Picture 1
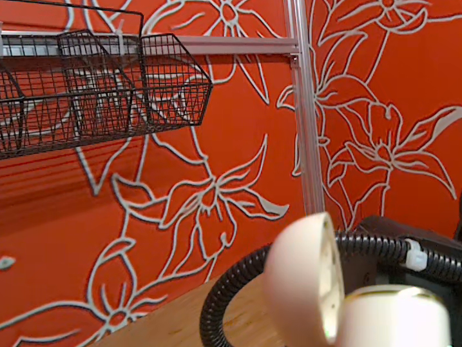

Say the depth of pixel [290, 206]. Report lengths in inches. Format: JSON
{"answer_in": 40.3}
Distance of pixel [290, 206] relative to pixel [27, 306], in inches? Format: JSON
{"answer_in": 19.8}
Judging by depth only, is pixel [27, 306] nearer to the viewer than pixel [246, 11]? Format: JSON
{"answer": true}
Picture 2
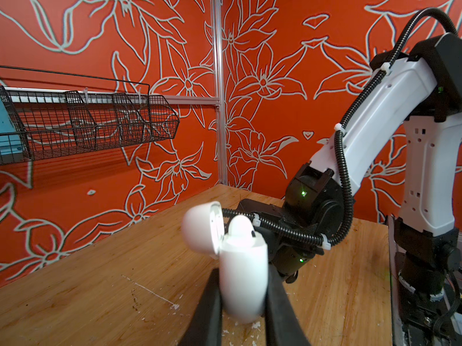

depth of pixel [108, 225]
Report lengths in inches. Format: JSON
{"answer_in": 26.2}
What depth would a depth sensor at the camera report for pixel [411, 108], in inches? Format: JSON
{"answer_in": 9.6}
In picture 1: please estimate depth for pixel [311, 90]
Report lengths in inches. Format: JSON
{"answer_in": 39.8}
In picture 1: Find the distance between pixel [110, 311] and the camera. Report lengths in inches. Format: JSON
{"answer_in": 30.7}
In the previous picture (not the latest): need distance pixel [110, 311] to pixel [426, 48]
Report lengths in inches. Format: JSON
{"answer_in": 26.9}
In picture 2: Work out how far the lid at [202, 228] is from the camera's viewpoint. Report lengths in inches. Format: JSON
{"answer_in": 3.2}
